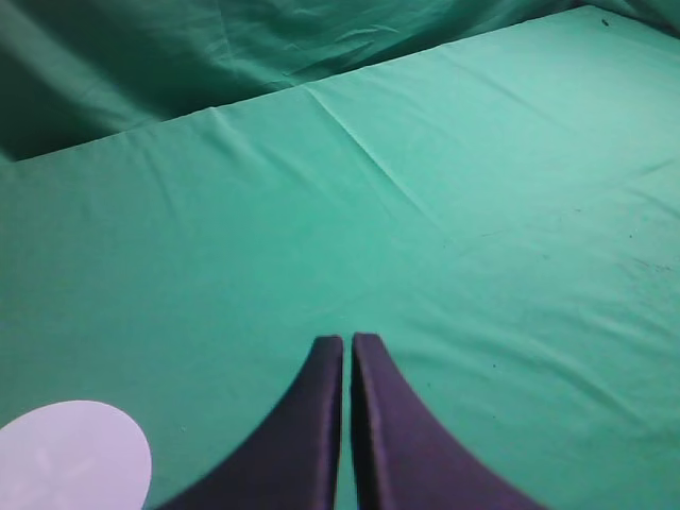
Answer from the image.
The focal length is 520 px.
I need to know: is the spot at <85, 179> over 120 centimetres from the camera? no
